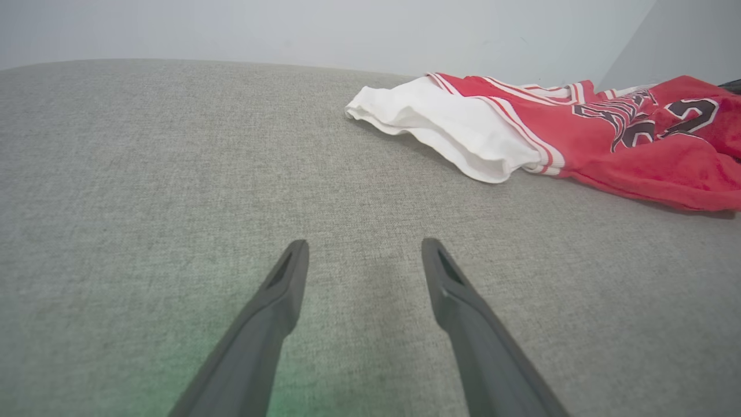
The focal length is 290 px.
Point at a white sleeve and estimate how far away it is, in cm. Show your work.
Location: (451, 122)
Edges: (374, 88), (531, 166)
Apparent size = √((531 − 374)² + (166 − 88)²) = 175 px
Physical size ≈ 12.3 cm
Depth = focal length × physical size ÷ apparent size = 290 × 12.3 ÷ 175 = 20.4 cm
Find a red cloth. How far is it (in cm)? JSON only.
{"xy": [646, 143], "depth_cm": 21.8}
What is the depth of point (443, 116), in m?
0.197
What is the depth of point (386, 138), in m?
0.203
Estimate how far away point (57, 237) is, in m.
0.122
